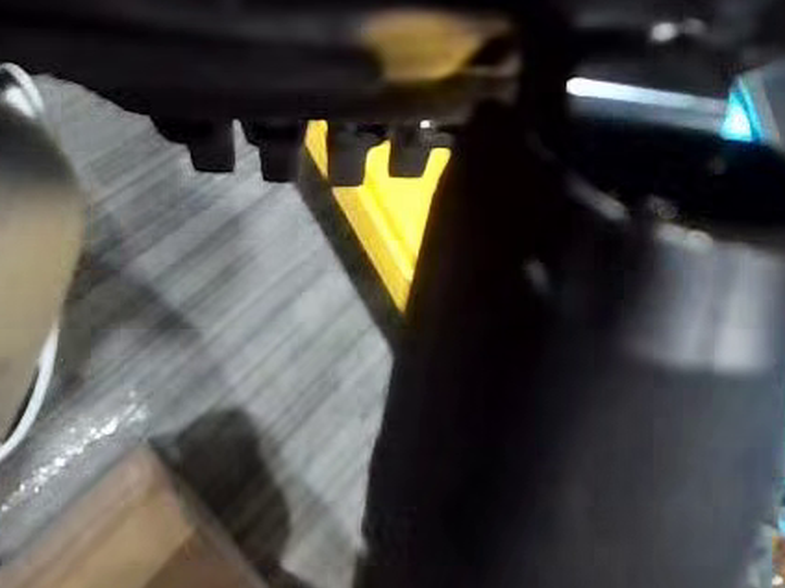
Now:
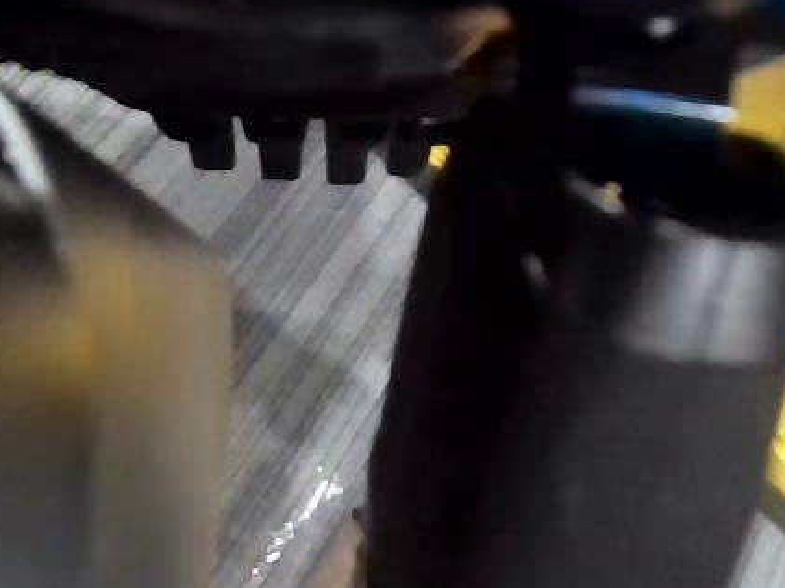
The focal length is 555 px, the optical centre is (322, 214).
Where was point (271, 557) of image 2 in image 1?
[58, 463]
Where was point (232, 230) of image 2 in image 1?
[110, 156]
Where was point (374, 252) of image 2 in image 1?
[236, 216]
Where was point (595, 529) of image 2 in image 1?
on the gripper
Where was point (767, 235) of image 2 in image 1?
on the gripper
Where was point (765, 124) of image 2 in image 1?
hidden
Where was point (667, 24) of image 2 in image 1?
on the gripper
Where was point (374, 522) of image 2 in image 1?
on the gripper
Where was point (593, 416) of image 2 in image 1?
on the gripper
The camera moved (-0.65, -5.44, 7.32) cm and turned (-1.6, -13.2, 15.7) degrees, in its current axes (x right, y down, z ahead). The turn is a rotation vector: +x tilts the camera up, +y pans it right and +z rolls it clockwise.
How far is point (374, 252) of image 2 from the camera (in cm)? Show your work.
Same point in image 1: (236, 216)
Lens distortion: small
Corrected for the turn = (236, 216) rotated by (1.6, 13.2, -15.7) degrees = (365, 206)
Parallax in y = 206 − 252 = -46 px
Pixels from centre = 206 − 214 = -8 px
Depth = (focal length × move down − pixels from centre × move ahead) / parallax = (555 × (-5.44) − (-8) × 7.32) / (-46) = (-3019.2 − (-58.56)) / (-46) = -2960.64 / (-46) = 64.4 cm
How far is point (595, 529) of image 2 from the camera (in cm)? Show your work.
Same point in image 1: it moves with the camera, so can't triangulate
Depth by eye ≈ 4.9 cm
